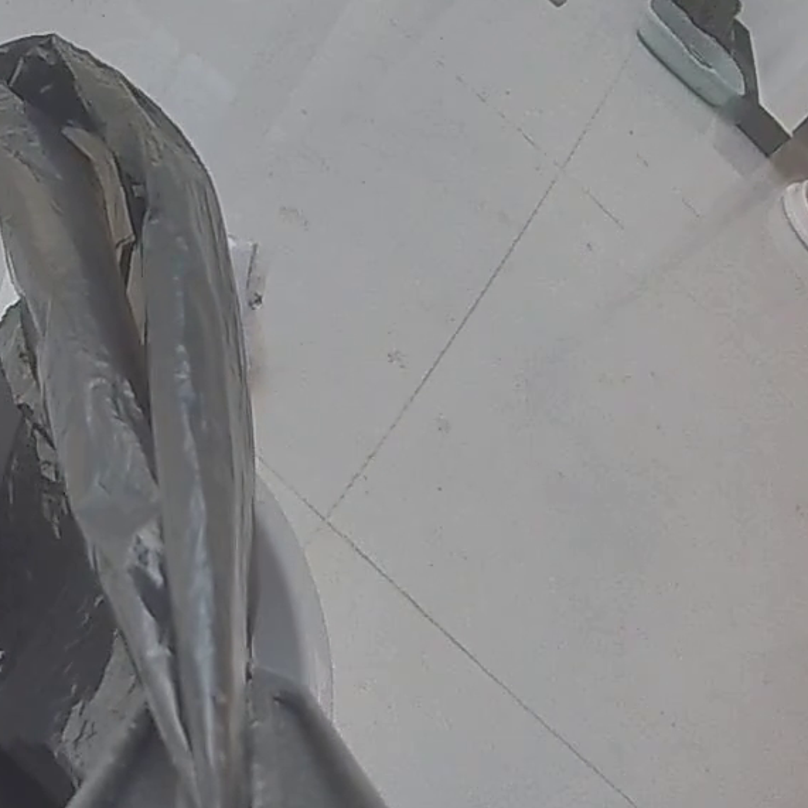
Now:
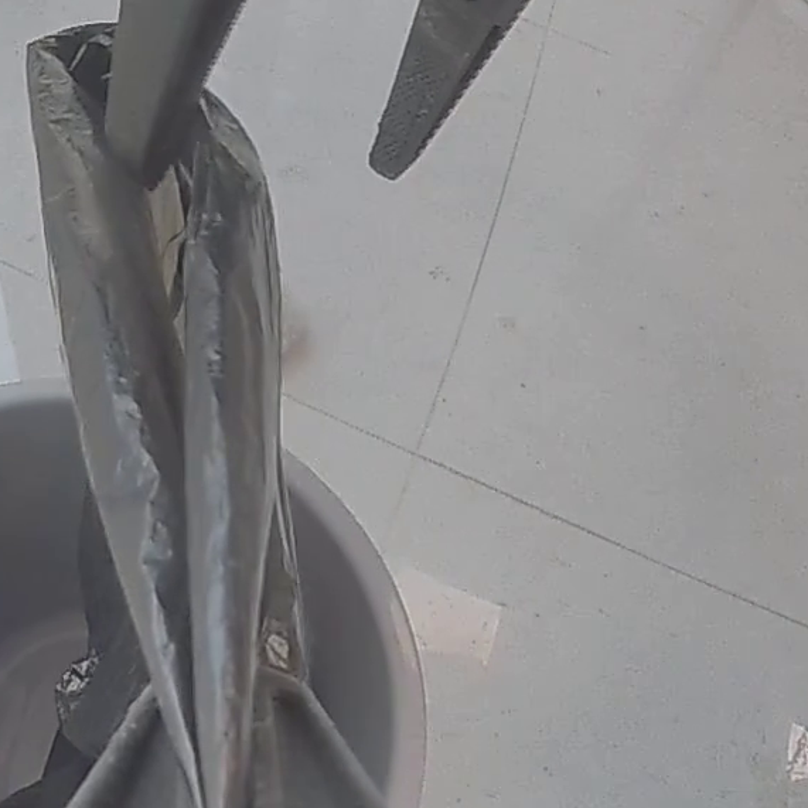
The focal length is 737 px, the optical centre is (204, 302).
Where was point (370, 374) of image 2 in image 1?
[303, 428]
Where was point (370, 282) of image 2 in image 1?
[329, 342]
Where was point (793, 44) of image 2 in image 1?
[769, 264]
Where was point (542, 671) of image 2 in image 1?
[379, 760]
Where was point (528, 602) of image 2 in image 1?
[385, 691]
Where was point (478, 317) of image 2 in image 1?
[417, 411]
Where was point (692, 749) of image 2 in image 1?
out of view
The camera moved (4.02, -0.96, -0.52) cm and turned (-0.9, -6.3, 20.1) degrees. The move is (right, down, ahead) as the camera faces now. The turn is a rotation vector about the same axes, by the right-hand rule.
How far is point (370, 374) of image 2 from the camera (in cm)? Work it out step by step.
Match in image 1: (303, 428)
Lens distortion: small
Corrected for the turn = (303, 428) rotated by (0.9, 6.3, -20.1) degrees = (422, 362)
Shift in x = 422 - 370 = 52 px
Pixels from centre = 422 - 204 = 218 px
Depth = (focal length * move right - pixels from centre * move ahead) / shift = (737 * 4.02 - 218 * (-0.52)) / 52 = (2962.74 - (-113.36)) / 52 = 3076.1 / 52 = 59.2 cm
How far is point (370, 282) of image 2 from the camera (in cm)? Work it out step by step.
Match in image 1: (329, 342)
Lens distortion: small
Corrected for the turn = (329, 342) rotated by (0.9, 6.3, -20.1) degrees = (417, 271)
Shift in x = 417 - 370 = 47 px
Pixels from centre = 417 - 204 = 213 px
Depth = (focal length * move right - pixels from centre * move ahead) / shift = (737 * 4.02 - 213 * (-0.52)) / 47 = (2962.74 - (-110.76)) / 47 = 3073.5 / 47 = 65.4 cm
